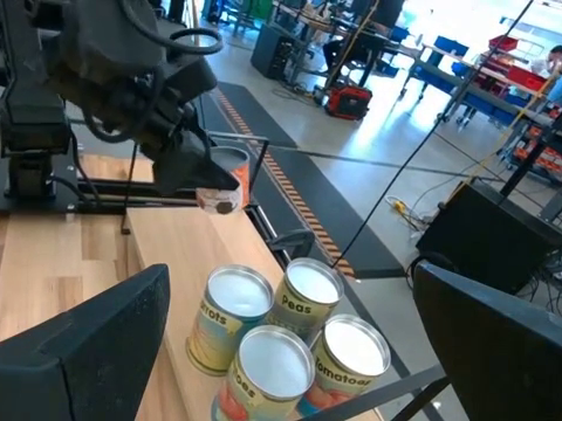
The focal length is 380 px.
1. what depth is point (439, 223) at
(Unit: metres) Answer in a sentence.
The range from the camera to point (439, 223) is 2.46 meters.
2. So how far is point (539, 269) from point (370, 198) (metres)? Answer in a sentence.
The vector from point (539, 269) to point (370, 198) has a length of 1.21 meters.
3. How far back from the lens is point (437, 87) (metres)? Answer in a sentence.
In camera coordinates, point (437, 87) has a depth of 4.90 meters.
4. Find the distance between point (382, 296) and the camera. (Unit: metres) Answer in a sentence.
Point (382, 296) is at a depth of 2.11 meters.
5. Where along the depth axis is point (389, 109), counting from the camera (metres)? Answer in a sentence.
Seen from the camera, point (389, 109) lies at a depth of 5.24 meters.
6. Would you say point (370, 198) sits under 4 meters away from the camera? Return a boolean.
true
7. Could you check if point (539, 269) is closer to the camera than 0.9 meters? Return a boolean.
false
8. Tell me the distance from the camera to point (238, 280). (Unit: metres) Answer in a sentence.
The depth of point (238, 280) is 0.38 meters.
